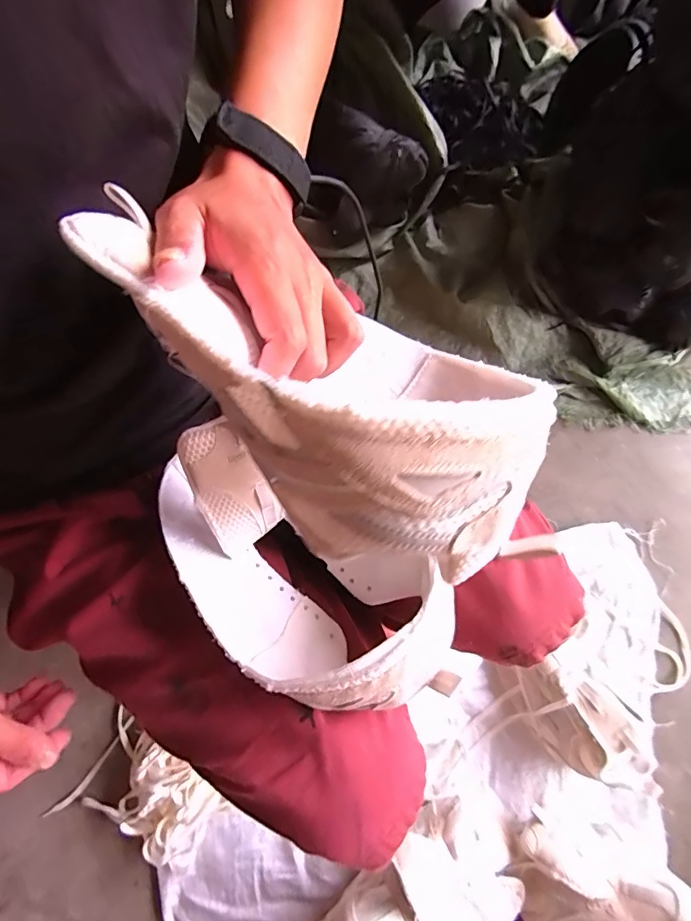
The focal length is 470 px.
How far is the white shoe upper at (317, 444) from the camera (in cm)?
18.8
